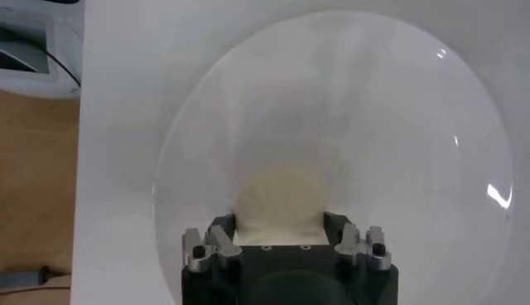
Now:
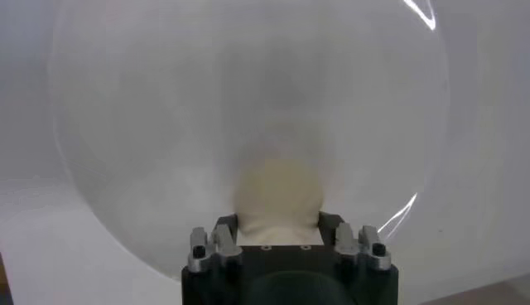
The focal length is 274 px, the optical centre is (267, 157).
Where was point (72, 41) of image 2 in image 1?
[186, 128]
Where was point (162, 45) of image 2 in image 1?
[258, 137]
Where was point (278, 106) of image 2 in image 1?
[347, 206]
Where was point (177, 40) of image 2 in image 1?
[272, 135]
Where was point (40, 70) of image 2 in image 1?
[148, 140]
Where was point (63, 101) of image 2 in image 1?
[165, 177]
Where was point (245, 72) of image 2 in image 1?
[324, 171]
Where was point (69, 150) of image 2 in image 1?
[159, 220]
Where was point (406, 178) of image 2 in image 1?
[453, 293]
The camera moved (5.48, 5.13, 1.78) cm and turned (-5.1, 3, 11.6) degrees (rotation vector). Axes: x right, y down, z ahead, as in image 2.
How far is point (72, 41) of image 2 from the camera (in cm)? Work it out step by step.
In image 1: (186, 128)
Lens distortion: small
Without the rotation = (186, 128) rotated by (5.1, -3, -11.6) degrees = (162, 121)
Shift in x = 162 − 72 = 90 px
Pixels from centre = 162 − 267 = -105 px
Depth = (focal length × move right − pixels from centre × move ahead) ÷ shift = (274 × 5.48 − (-105) × 1.78) ÷ 90 = (1501.52 − (-186.9)) ÷ 90 = 1688.42 ÷ 90 = 18.8 cm
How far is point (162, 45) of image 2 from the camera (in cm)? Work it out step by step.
In image 1: (258, 137)
Lens distortion: small
Without the rotation = (258, 137) rotated by (5.1, -3, -11.6) degrees = (237, 116)
Shift in x = 237 − 162 = 75 px
Pixels from centre = 237 − 267 = -30 px
Depth = (focal length × move right − pixels from centre × move ahead) ÷ shift = (274 × 5.48 − (-30) × 1.78) ÷ 75 = (1501.52 − (-53.4)) ÷ 75 = 1554.92 ÷ 75 = 20.7 cm
